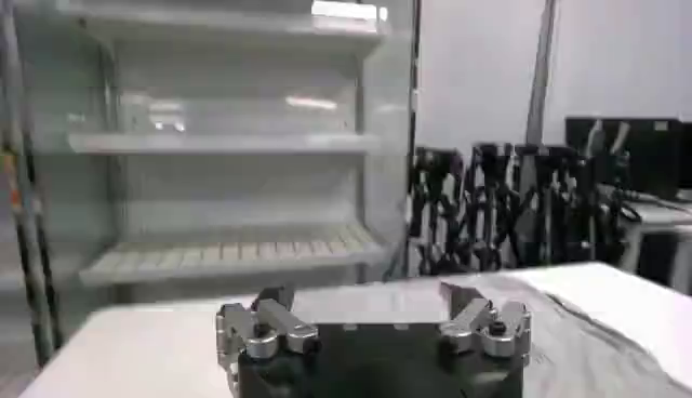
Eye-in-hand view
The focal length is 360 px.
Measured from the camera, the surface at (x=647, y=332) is 62.7 cm away.
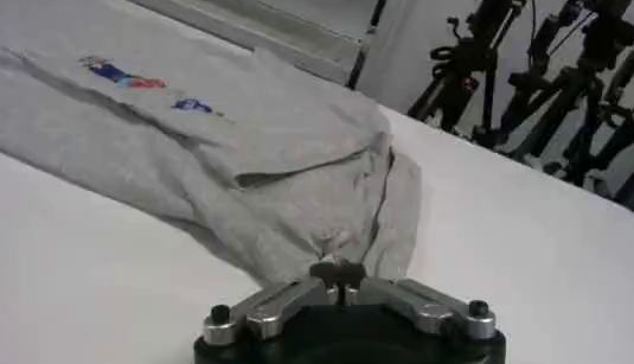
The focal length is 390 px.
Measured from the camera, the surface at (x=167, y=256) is 21.2 cm away.
